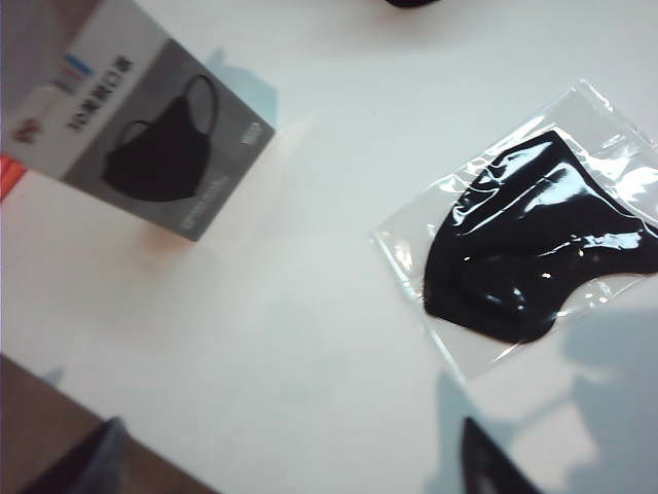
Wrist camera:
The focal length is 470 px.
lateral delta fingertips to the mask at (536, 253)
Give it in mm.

right 120 mm

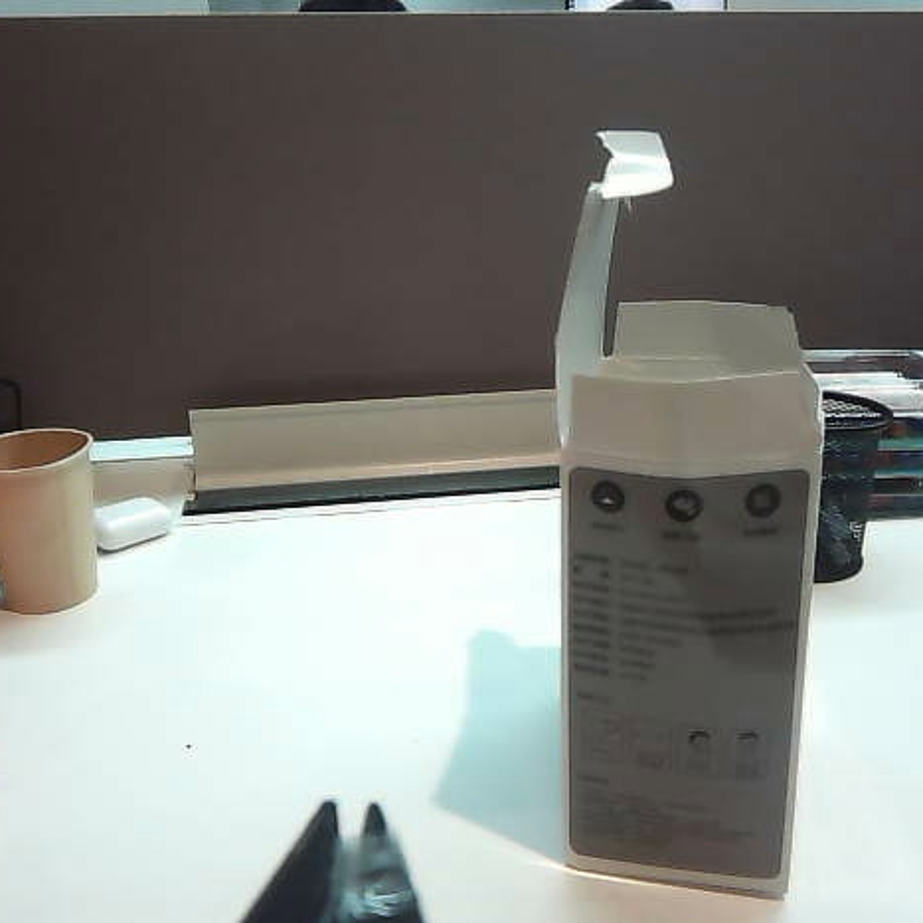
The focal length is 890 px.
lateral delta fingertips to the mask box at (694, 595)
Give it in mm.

right 89 mm

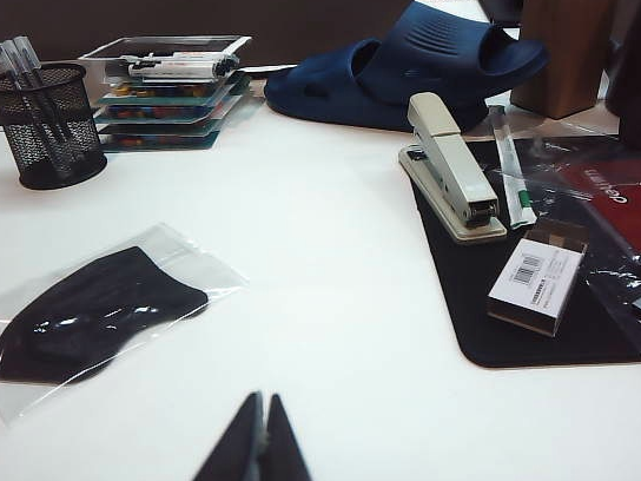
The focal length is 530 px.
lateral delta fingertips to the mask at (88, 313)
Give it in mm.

left 140 mm

